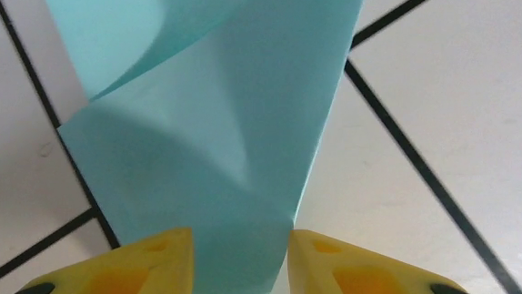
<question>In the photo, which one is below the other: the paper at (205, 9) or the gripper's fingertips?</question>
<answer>the gripper's fingertips</answer>
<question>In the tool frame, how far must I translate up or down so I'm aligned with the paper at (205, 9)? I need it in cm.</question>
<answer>up 4.9</answer>
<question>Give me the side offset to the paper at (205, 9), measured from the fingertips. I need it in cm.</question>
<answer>left 1.2</answer>
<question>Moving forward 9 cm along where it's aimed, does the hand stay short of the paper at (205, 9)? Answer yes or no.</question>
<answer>no</answer>
